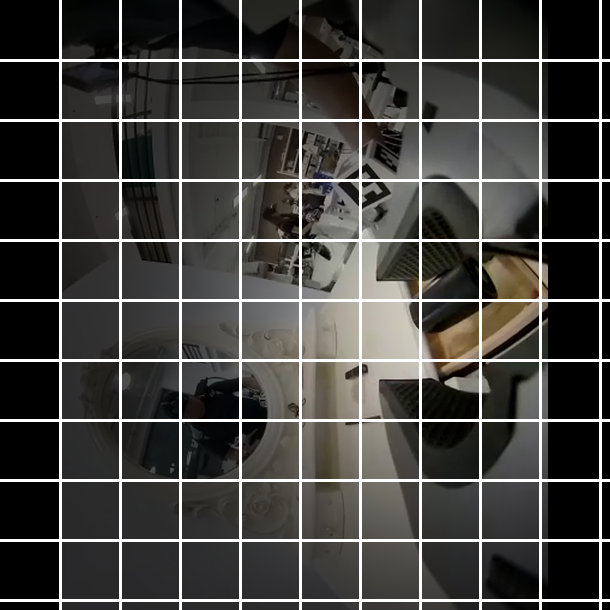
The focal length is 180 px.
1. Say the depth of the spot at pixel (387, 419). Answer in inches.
3.4
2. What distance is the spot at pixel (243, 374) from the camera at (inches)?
22.5
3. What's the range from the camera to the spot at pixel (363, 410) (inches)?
14.1
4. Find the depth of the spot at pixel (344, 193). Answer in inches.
9.5
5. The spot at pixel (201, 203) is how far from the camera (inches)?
109.3
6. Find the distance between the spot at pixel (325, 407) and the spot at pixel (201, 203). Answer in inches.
143.3
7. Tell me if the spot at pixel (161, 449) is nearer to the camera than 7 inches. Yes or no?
no
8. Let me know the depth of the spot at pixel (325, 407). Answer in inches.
20.6
